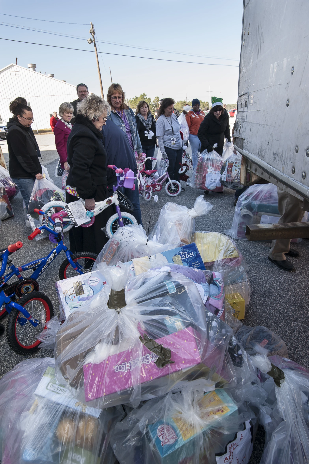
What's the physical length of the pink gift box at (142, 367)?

Roughly 0.52 m.

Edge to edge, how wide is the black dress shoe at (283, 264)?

Roughly 0.09 m.

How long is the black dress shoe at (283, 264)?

Roughly 0.28 m.

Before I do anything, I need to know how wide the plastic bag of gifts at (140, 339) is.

Roughly 0.78 m.

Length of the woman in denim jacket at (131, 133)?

Roughly 1.60 m.

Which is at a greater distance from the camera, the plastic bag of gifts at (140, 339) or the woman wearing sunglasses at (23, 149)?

The woman wearing sunglasses.

